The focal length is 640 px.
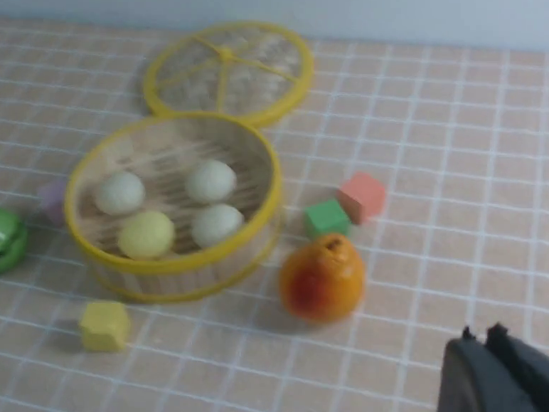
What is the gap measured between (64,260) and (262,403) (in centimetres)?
28.0

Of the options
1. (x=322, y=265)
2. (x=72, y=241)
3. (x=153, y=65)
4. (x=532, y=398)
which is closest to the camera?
(x=532, y=398)

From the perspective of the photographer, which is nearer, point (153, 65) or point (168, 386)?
point (168, 386)

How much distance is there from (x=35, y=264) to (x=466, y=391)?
66.4 cm

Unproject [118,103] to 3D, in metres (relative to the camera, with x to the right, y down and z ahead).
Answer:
(-0.208, -0.137, 0.854)

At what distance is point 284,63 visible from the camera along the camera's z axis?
2.683 ft

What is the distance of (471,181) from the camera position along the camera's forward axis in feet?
2.307

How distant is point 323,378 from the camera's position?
570mm

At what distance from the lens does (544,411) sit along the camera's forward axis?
89 mm

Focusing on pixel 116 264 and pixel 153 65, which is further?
pixel 153 65

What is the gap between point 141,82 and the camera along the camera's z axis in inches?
34.54

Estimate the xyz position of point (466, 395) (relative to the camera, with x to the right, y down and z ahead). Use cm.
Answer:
(2.7, 2.7, 9.4)

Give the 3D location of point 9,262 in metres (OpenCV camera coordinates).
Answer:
(-0.272, 0.058, 0.647)

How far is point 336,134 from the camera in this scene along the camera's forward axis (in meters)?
0.775

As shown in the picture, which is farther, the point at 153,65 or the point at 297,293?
the point at 153,65

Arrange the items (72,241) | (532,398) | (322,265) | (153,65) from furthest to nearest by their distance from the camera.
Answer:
1. (153,65)
2. (72,241)
3. (322,265)
4. (532,398)

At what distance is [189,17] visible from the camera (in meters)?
0.901

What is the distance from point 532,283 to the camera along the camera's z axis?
2.017 feet

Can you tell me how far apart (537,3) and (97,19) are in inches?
23.19

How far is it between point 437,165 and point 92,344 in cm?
41.0

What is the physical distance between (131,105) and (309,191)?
0.286 metres

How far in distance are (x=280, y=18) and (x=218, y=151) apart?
0.249 metres

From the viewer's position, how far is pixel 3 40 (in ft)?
3.301
